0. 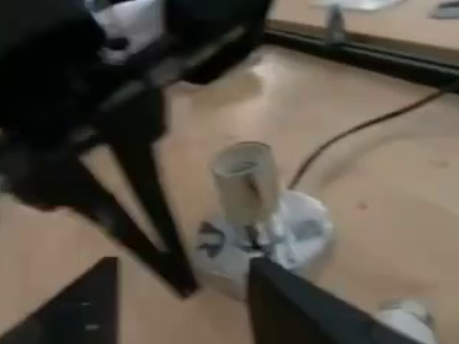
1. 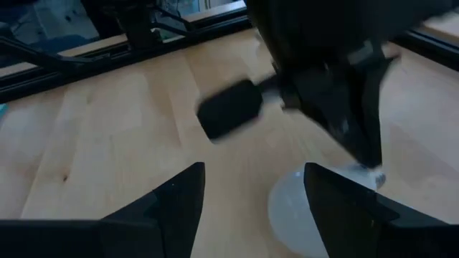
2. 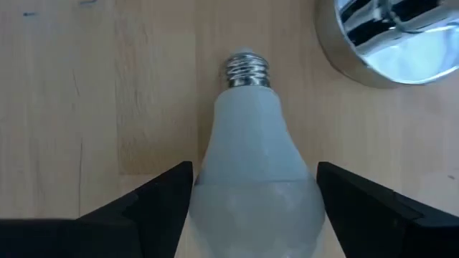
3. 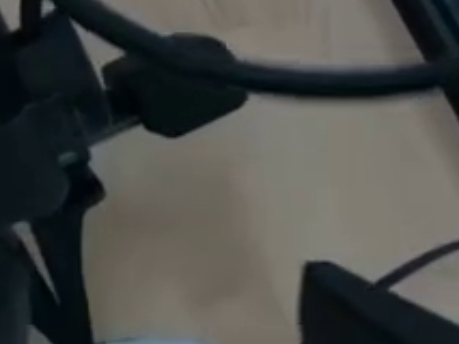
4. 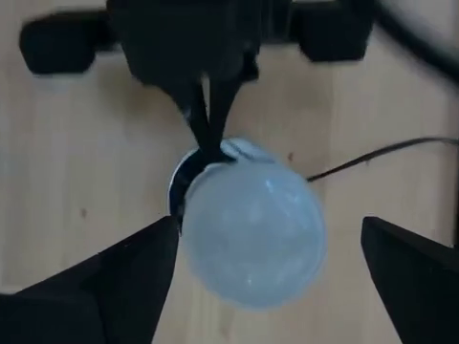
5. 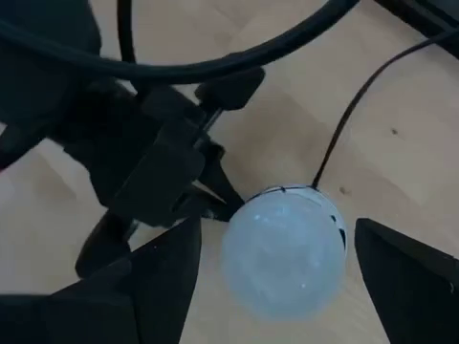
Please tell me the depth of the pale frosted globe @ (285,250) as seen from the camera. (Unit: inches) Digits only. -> 5.5
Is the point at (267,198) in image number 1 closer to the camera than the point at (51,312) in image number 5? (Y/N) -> N
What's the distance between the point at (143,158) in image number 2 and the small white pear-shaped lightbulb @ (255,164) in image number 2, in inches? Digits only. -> 2.7
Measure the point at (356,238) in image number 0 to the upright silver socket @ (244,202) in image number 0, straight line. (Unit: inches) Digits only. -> 3.3
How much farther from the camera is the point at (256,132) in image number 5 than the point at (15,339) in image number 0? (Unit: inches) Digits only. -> 9.4
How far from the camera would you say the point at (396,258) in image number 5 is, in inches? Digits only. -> 3.0
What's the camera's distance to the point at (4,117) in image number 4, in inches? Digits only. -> 9.7
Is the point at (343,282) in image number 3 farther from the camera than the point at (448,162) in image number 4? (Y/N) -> N
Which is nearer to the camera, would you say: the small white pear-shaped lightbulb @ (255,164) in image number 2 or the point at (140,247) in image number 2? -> point at (140,247) in image number 2
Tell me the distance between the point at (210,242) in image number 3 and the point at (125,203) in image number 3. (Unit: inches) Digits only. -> 1.7
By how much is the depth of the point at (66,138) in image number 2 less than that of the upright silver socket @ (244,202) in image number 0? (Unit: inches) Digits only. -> 7.3
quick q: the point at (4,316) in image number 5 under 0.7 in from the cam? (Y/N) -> N
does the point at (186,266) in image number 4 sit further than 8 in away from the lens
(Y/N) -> Y
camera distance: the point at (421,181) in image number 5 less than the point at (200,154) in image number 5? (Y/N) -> N
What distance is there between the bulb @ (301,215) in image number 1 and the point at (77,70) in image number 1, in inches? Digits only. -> 17.2
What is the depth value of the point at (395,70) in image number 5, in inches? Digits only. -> 11.2
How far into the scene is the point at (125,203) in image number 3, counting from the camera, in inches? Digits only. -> 13.0
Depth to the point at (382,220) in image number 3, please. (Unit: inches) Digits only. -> 13.9
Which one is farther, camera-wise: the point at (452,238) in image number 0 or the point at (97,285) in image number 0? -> point at (452,238) in image number 0
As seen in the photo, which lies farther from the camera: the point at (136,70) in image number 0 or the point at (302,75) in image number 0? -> point at (302,75) in image number 0
